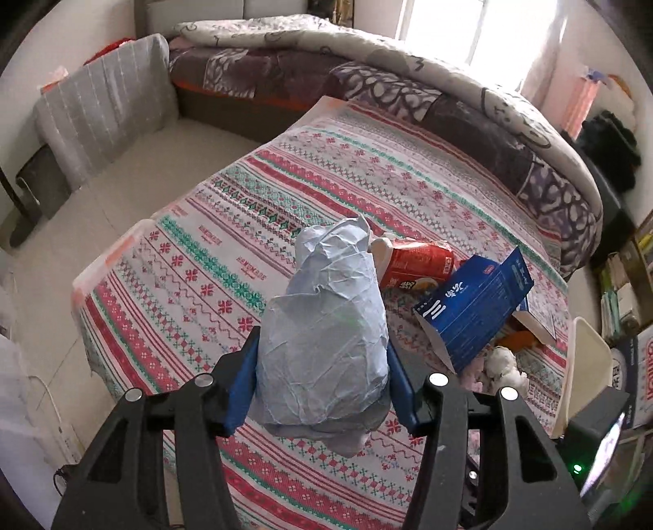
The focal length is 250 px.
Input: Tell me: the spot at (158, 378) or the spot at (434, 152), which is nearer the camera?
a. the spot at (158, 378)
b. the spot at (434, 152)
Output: a. the spot at (158, 378)
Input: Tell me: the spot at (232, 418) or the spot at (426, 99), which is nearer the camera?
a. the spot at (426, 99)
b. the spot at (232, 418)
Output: b. the spot at (232, 418)
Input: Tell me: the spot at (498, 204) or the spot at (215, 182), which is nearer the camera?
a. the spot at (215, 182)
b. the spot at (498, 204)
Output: a. the spot at (215, 182)
